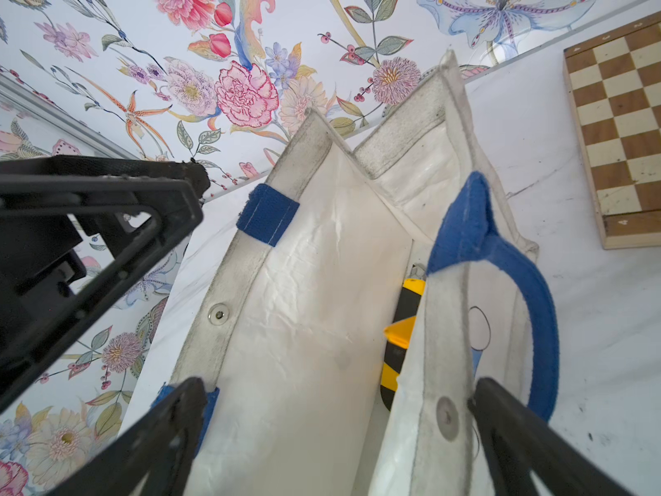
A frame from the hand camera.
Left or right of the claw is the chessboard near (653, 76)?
Going by the photo, right.
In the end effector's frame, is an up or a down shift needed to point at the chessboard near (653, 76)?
It's up.
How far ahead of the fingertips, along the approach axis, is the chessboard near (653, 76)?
Around 251 millimeters to go.
